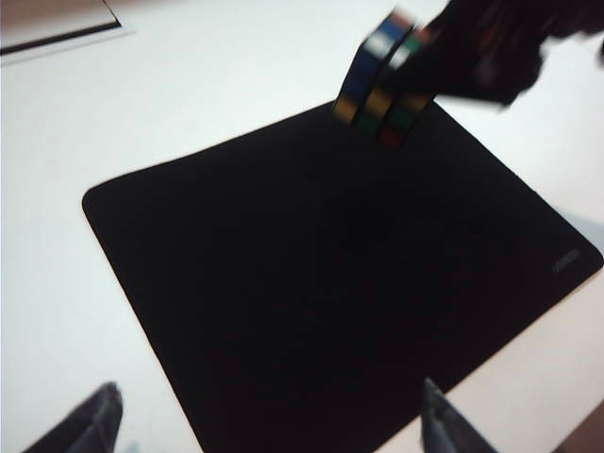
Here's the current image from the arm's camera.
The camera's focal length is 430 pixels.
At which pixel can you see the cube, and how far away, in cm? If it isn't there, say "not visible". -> (x=377, y=84), 27.6 cm
